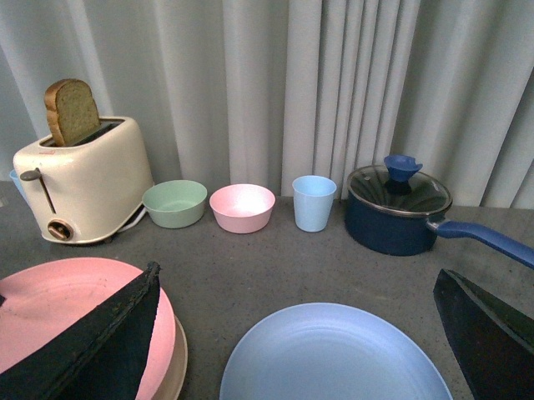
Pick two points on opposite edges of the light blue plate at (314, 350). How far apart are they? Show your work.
True span ≈ 20.5 cm
Edge pixels: (233, 351), (422, 351)
Apparent span = 422 - 233 = 189 px
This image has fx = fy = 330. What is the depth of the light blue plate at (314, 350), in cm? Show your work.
Depth = focal length * true span / apparent span = 330 * 20.5 / 189 = 35.8 cm
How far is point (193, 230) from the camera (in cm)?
59.1
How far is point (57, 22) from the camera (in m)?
0.596
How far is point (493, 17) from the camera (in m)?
0.529
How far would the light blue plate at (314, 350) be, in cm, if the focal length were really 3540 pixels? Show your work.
Depth = focal length * true span / apparent span = 3540 * 20.5 / 189 = 384.0 cm
